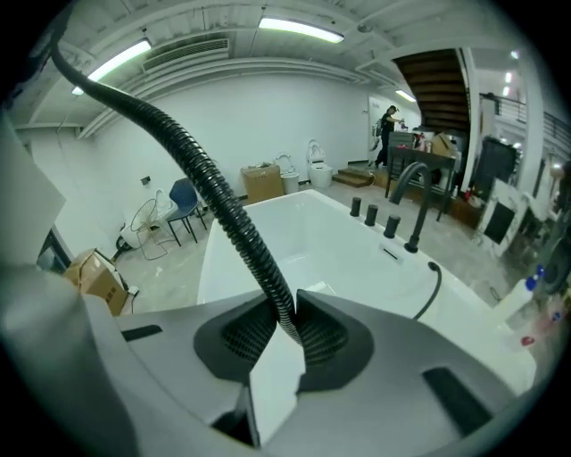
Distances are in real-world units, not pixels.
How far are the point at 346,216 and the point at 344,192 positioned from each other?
2.024m

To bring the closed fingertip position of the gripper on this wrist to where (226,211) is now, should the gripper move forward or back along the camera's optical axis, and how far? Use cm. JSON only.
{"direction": "back", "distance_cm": 3.4}

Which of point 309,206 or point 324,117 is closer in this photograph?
point 309,206

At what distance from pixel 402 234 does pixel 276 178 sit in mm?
1847

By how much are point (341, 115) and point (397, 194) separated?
367.5 centimetres

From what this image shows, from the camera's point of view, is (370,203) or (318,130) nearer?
(370,203)

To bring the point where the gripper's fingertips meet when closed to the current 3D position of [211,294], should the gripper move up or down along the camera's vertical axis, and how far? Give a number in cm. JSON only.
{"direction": "down", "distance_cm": 17.2}

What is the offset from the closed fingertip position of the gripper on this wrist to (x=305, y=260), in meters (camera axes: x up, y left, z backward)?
(-0.193, -0.139, -0.878)

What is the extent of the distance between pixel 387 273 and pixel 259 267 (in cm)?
56.1

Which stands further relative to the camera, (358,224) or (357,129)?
(357,129)

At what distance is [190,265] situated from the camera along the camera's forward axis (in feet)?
4.256

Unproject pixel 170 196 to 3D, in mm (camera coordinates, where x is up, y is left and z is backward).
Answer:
(436, 1674, -1550)

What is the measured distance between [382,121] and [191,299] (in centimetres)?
435.4

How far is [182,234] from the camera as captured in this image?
6.210ft

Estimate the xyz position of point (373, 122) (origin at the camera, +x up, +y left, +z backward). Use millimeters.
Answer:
(3029, -2476, -2926)

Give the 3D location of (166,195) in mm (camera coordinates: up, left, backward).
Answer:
(566, 2130, -1859)

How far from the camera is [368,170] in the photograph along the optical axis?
2.779 m

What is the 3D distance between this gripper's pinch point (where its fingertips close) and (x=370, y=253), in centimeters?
54.0

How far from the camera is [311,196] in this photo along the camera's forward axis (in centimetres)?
90.2

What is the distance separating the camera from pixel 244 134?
7.102 feet

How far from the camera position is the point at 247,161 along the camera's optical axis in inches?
95.33

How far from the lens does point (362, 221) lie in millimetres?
557

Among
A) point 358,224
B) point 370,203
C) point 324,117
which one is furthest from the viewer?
point 324,117

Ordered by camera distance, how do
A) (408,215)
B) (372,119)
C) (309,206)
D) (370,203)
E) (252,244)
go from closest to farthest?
(252,244), (309,206), (408,215), (370,203), (372,119)

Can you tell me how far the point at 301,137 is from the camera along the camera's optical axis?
8.382 feet

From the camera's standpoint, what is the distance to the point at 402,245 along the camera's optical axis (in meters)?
0.400

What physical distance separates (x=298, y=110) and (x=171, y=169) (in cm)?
273.5
